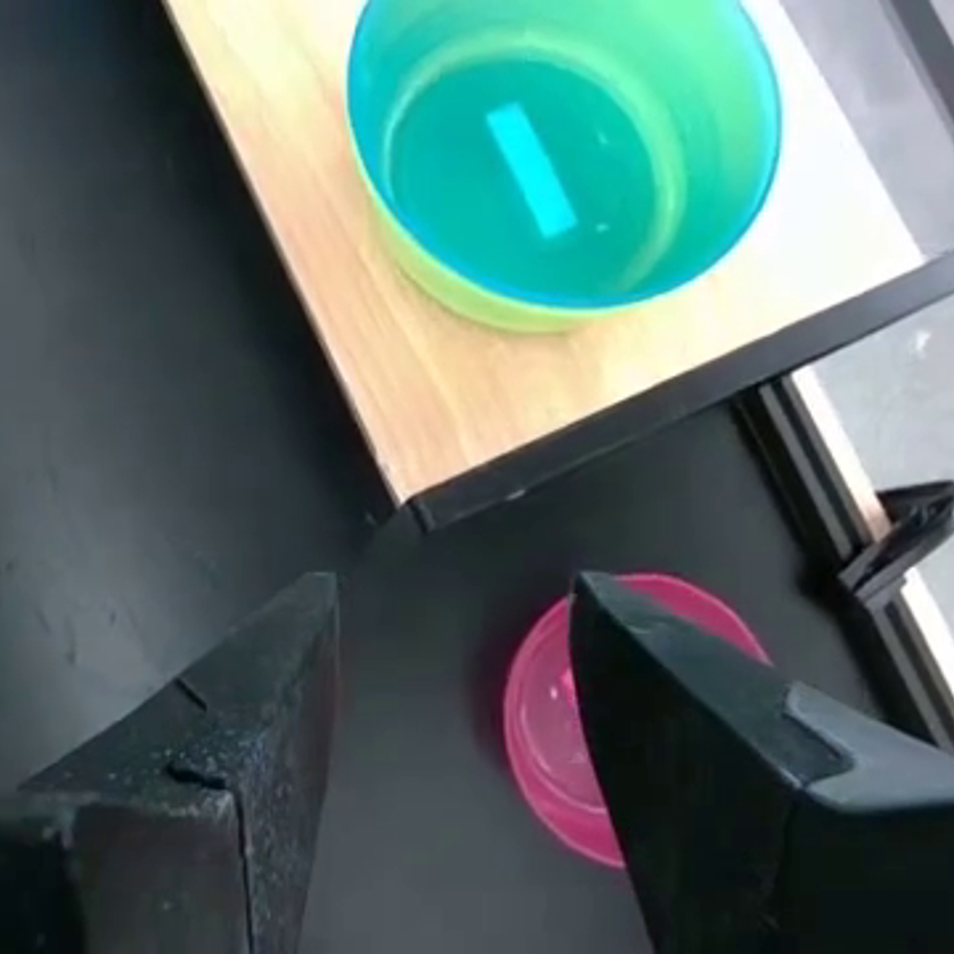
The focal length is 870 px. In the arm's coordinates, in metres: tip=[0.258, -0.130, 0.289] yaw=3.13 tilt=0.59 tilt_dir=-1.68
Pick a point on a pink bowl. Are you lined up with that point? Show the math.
Pink bowl: pixel (547, 730)
Going straight down, the gripper lands at: (380, 665)
Error right in the picture ≈ 0.077 m
Error up in the picture ≈ -0.029 m
Picture right, in the arm's axes = (cos(yaw), sin(yaw)) = (cos(3.13), sin(3.13)) = (-1.000, 0.012)
Picture up, in the arm's axes = (-sin(yaw), cos(yaw)) = (-0.012, -1.000)
Move = error right * picture right + error up * picture up = 0.077 * (-1.000, 0.012) + (-0.029) * (-0.012, -1.000) = (-0.077, 0.030) m
Goal = tip + move = (0.258, -0.130) + (-0.077, 0.030) = (0.181, -0.100) m
Length of the move = sqrt((-0.077)^2 + 0.030^2) = 0.083 m
Lined up (within 0.02 m)? 0.083 >= 0.02, so no
